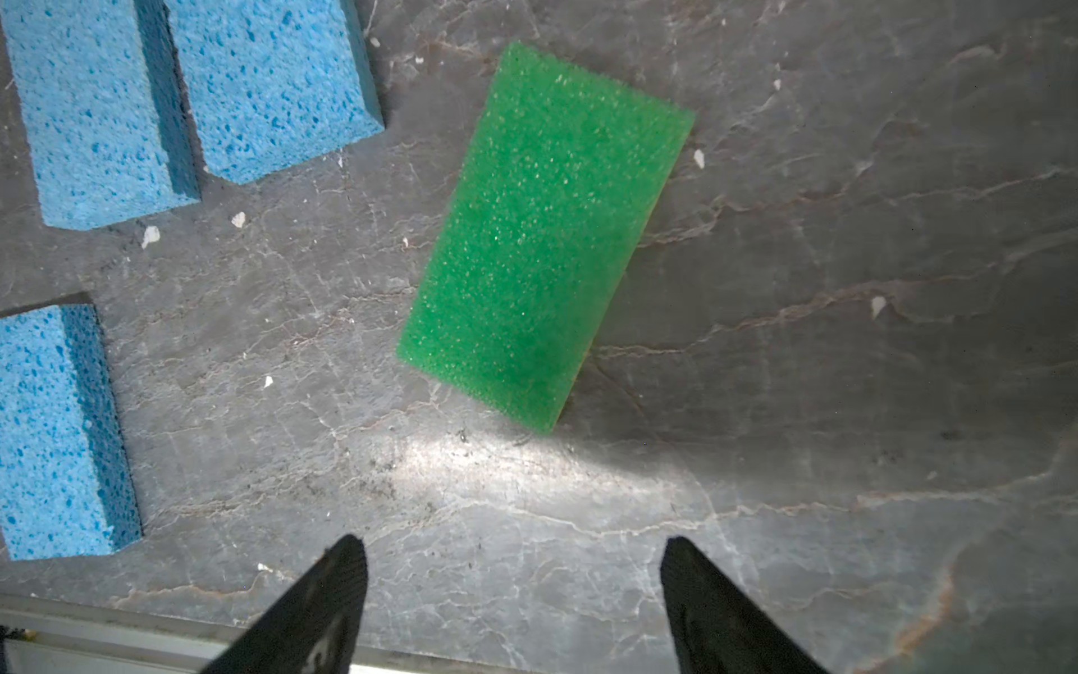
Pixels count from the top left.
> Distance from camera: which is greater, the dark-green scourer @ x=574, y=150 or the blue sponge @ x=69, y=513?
blue sponge
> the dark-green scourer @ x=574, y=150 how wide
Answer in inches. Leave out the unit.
2.6
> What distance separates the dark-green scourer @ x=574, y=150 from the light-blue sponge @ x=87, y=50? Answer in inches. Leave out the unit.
8.6
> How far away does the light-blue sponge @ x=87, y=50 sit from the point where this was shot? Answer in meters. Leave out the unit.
0.166
